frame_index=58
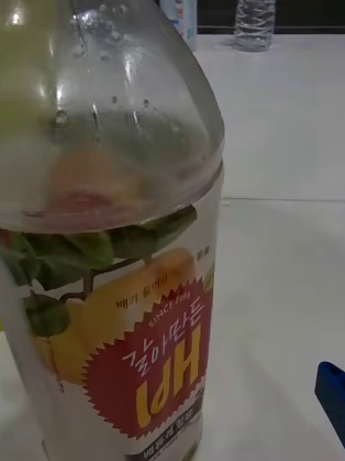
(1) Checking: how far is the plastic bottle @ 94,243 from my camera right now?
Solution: 8.6cm
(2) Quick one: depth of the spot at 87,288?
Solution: 9.3cm
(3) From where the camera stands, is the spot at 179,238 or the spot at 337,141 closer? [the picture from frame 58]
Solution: the spot at 179,238
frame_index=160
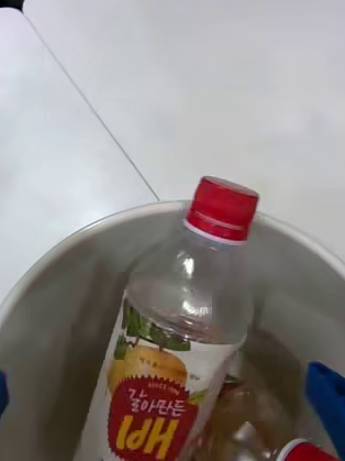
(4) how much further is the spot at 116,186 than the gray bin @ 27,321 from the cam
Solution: 26.7cm
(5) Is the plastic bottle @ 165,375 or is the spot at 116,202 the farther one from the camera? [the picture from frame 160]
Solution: the spot at 116,202
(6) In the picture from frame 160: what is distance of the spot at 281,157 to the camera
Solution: 50.3cm
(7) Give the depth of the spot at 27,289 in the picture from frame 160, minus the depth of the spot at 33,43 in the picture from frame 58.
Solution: 14.1cm
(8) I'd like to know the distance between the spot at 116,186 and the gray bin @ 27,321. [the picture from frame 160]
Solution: 28.5cm
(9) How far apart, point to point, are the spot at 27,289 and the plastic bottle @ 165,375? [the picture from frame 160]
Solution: 8.3cm
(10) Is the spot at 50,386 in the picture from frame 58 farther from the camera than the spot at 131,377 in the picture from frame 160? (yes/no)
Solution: no
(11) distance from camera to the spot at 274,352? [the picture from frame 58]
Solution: 23.2cm
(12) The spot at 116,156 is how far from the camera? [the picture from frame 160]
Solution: 51.0cm
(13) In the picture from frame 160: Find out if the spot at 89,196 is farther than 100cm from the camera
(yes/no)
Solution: no
